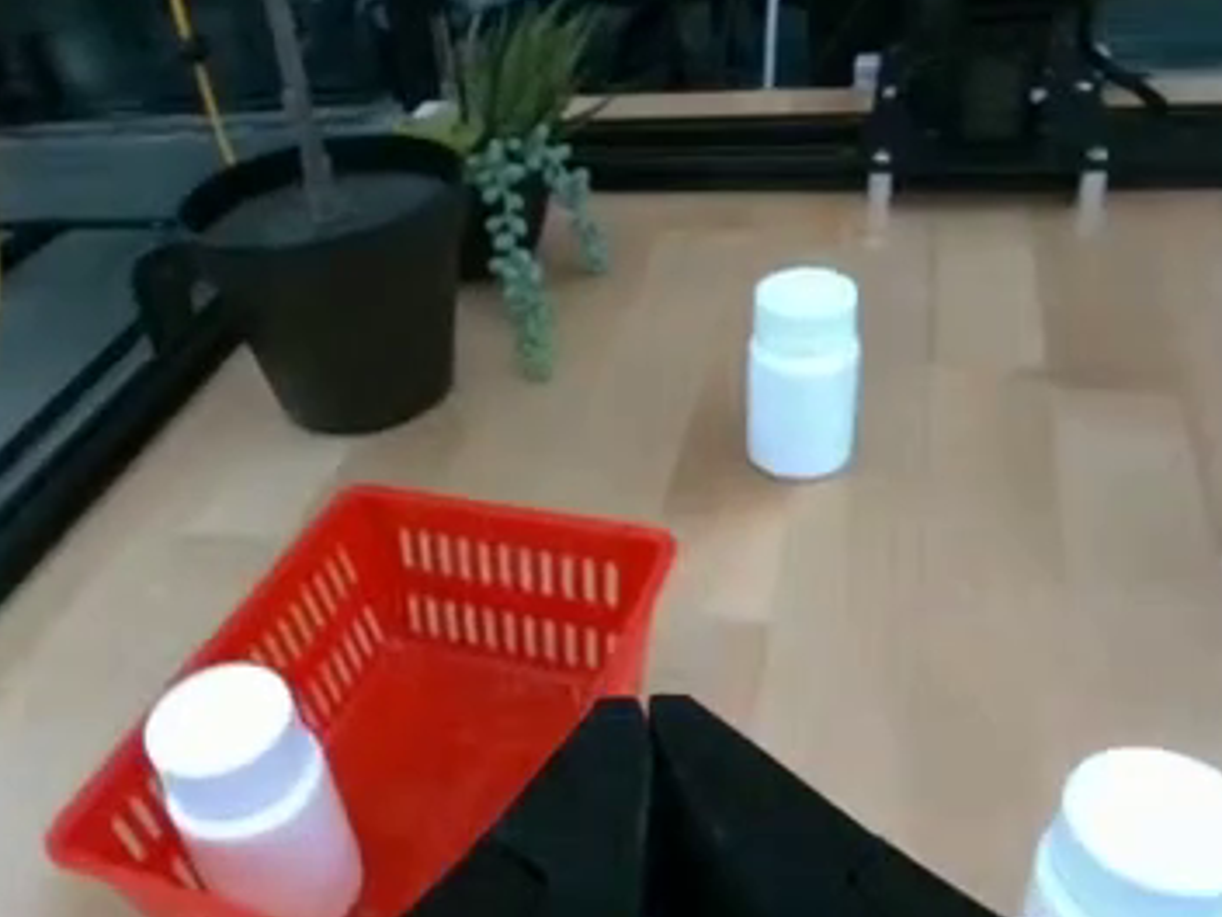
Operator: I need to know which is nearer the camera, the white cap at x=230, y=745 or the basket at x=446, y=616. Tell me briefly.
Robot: Looks like the white cap.
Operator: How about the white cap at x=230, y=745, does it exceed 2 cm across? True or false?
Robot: true
